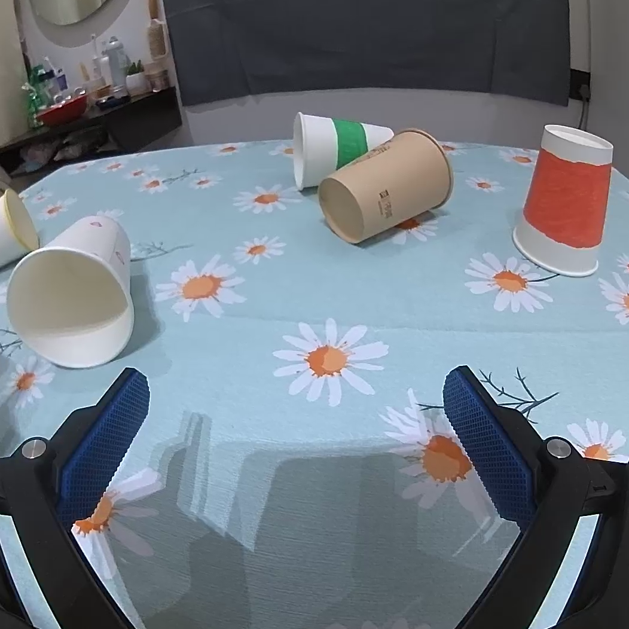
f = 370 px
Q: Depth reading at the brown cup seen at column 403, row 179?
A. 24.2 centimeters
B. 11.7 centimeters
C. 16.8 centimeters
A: A
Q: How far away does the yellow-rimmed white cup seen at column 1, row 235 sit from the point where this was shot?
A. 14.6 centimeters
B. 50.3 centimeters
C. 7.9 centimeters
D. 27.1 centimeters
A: D
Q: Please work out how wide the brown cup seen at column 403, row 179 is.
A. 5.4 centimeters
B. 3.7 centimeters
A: A
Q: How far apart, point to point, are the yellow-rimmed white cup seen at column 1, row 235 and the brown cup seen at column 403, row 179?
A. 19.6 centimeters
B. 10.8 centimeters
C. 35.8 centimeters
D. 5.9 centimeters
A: C
